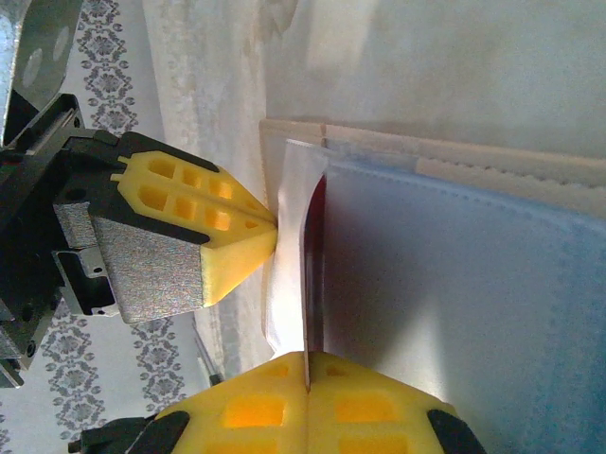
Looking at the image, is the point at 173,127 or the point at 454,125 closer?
the point at 454,125

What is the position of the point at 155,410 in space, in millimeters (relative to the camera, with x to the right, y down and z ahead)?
(-264, 323, 661)

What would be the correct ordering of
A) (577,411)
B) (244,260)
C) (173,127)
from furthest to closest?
1. (173,127)
2. (244,260)
3. (577,411)

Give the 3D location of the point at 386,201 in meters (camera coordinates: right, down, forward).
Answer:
(0.019, -0.007, 0.086)

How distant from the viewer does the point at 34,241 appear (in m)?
0.11

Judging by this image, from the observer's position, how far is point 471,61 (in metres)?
0.06

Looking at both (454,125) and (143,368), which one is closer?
(454,125)

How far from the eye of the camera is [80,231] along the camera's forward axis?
122mm

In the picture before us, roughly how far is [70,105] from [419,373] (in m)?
0.17

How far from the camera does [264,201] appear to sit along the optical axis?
0.18m

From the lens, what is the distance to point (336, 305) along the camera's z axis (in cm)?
11.2

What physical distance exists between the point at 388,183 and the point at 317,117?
0.135ft

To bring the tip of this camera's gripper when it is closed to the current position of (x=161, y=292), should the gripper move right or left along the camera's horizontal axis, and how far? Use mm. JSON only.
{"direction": "left", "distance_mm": 53}

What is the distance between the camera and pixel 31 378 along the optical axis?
587mm

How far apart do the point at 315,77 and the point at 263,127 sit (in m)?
0.05

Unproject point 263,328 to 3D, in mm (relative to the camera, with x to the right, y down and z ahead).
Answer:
(-23, 57, 217)

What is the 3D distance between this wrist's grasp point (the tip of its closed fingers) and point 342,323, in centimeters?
2.2

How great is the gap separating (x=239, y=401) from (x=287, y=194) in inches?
3.41

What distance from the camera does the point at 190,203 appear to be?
13.8 centimetres

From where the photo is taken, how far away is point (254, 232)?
0.14 meters

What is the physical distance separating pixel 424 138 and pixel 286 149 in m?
0.07

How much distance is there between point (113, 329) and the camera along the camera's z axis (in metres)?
0.63

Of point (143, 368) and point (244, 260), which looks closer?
point (244, 260)

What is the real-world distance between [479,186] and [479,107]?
0.01 metres

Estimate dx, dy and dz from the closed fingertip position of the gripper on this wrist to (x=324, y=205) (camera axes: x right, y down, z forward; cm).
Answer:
(0.6, -4.3, 1.8)

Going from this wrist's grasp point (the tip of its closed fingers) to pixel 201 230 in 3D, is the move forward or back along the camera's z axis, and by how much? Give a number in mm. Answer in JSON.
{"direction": "forward", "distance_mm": 37}

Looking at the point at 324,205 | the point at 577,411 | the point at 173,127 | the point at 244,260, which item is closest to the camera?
the point at 577,411
